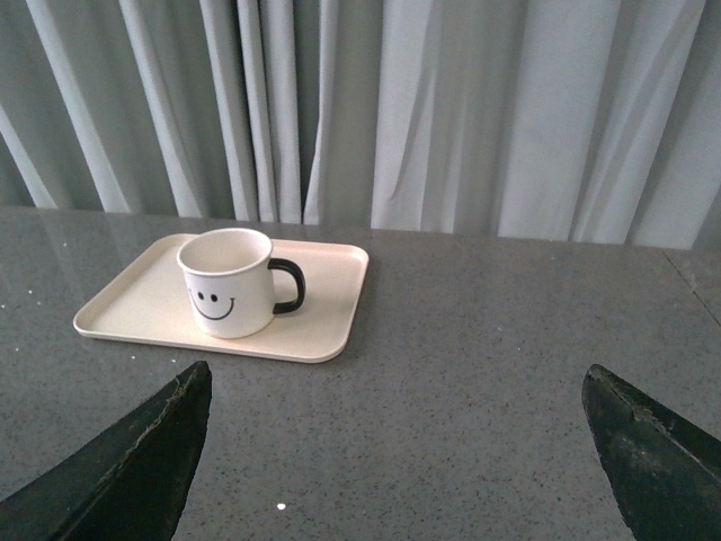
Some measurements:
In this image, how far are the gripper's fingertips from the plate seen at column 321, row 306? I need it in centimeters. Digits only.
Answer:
43.1
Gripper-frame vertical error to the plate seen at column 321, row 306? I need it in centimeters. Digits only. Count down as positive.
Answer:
22.5
